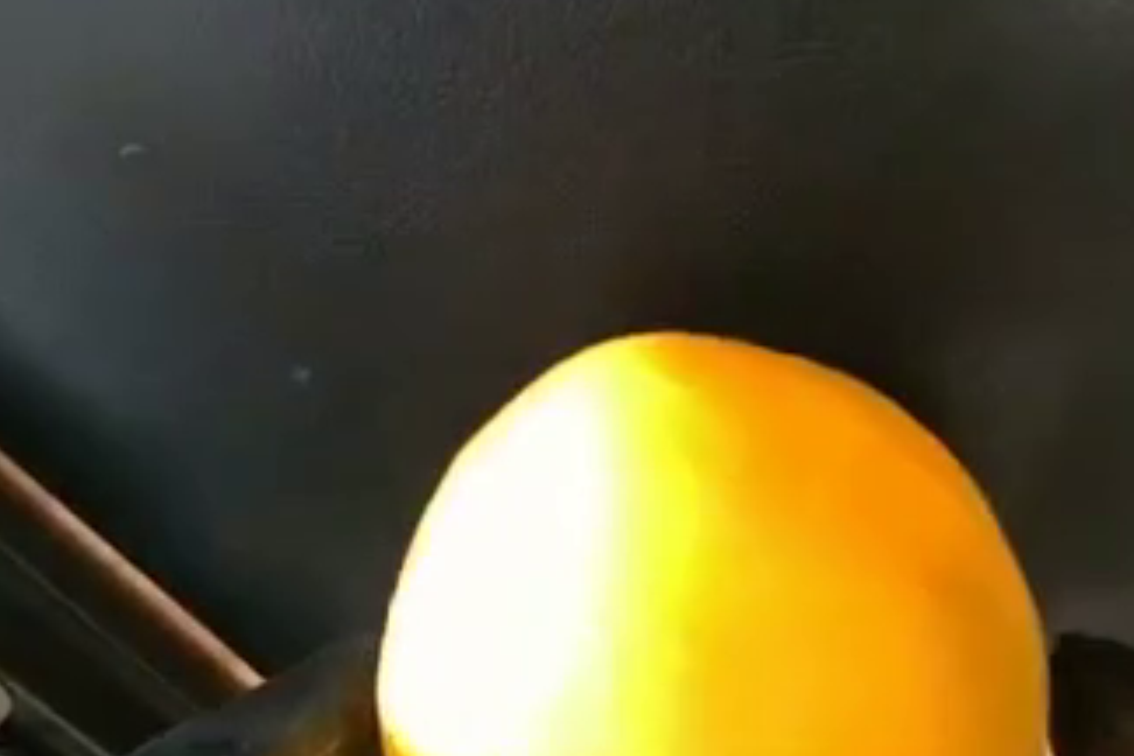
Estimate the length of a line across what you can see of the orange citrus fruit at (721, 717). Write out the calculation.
Actual size ≈ 5.5 cm
Opposite edges: (383, 722), (1048, 713)
Size in the image = √((1048 − 383)² + (722 − 713)²) = 665 px
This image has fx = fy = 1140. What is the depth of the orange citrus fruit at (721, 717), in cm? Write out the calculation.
Distance = focal length × actual size / size in the image = 1140 × 5.5 / 665 = 9.4 cm
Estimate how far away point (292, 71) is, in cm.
10.7
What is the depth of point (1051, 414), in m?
0.116
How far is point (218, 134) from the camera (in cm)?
11.3
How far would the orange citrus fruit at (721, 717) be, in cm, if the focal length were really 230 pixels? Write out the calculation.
Distance = focal length × actual size / size in the image = 230 × 5.5 / 665 = 1.9 cm
